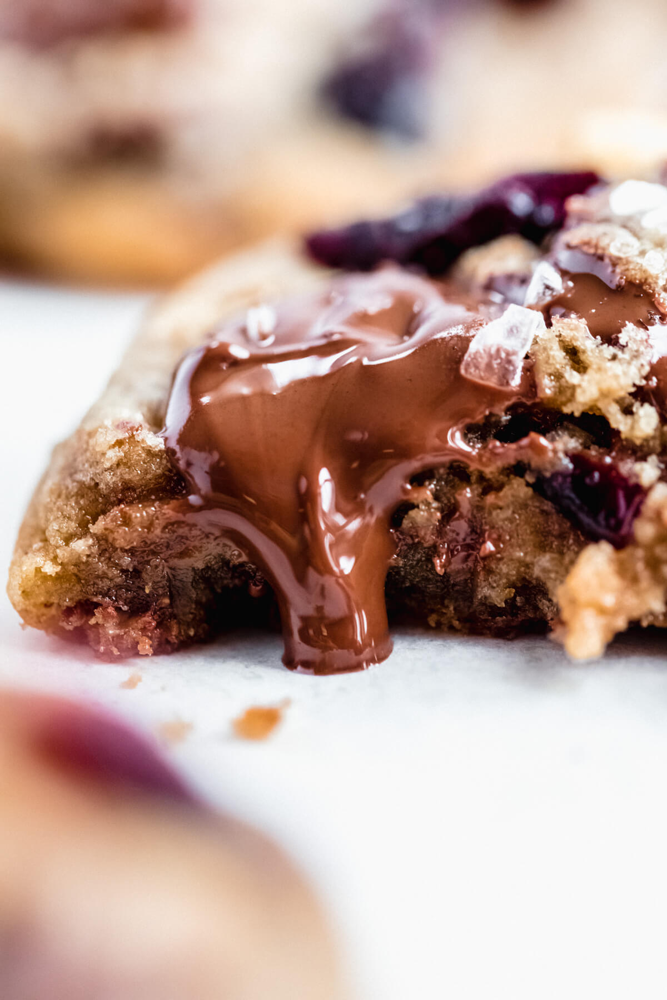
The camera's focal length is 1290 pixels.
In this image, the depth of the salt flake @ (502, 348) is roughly 0.067 metres.
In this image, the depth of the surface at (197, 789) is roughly 0.062 metres.
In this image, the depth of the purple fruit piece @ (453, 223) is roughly 0.086 metres.
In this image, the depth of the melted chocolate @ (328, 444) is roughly 0.068 metres.
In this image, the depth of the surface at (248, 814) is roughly 0.061 metres.
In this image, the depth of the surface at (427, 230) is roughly 0.088 metres.
